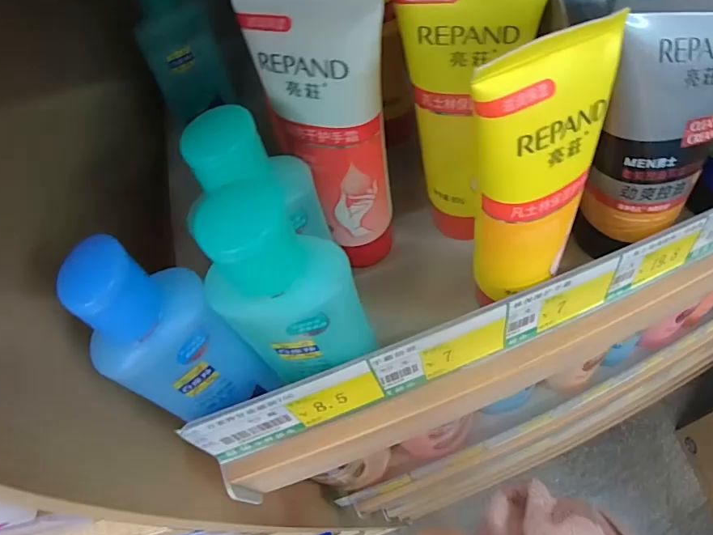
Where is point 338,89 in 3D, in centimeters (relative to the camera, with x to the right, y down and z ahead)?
(-0.7, -5.6, 15.1)

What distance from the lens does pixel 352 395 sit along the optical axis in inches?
7.64

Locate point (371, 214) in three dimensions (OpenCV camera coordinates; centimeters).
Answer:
(0.6, -2.2, 20.7)

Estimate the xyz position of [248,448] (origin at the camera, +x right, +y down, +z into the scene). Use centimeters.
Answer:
(-4.8, 7.6, 19.8)

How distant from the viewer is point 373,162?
7.23 inches

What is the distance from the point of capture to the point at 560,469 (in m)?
1.297

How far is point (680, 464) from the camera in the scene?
1189 millimetres

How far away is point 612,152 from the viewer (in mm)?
167

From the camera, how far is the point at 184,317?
0.475ft

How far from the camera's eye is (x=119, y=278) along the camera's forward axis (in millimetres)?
122

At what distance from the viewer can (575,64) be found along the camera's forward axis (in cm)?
11.1

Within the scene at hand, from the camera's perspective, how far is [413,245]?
242 millimetres
